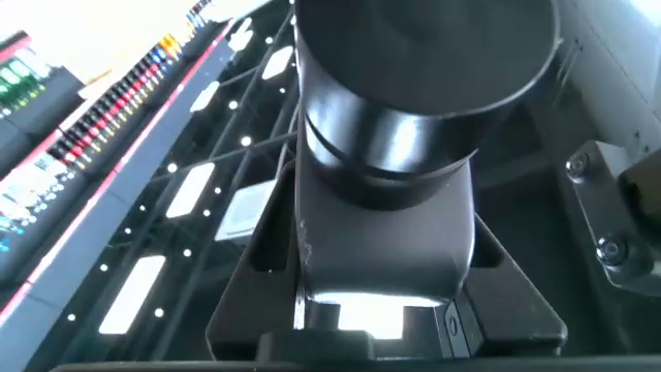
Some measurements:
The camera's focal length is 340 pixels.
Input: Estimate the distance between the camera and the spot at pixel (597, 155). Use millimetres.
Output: Looks like 232mm.
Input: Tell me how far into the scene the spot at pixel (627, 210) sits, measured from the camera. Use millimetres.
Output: About 206mm from the camera.
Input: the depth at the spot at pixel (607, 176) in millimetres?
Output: About 222mm from the camera.
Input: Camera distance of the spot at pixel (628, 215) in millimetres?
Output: Looks like 204mm.
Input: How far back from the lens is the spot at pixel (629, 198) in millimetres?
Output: I'd say 211mm.
